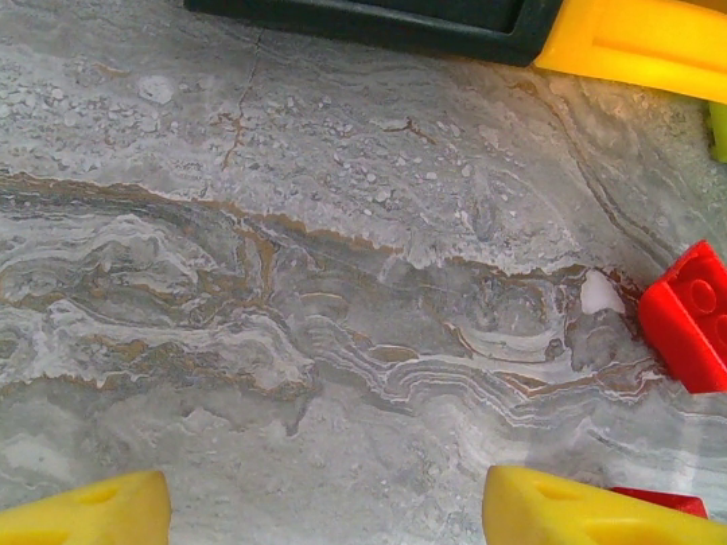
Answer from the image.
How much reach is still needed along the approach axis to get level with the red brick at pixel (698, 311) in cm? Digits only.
10.3
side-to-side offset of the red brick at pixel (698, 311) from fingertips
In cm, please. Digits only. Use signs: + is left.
-13.7
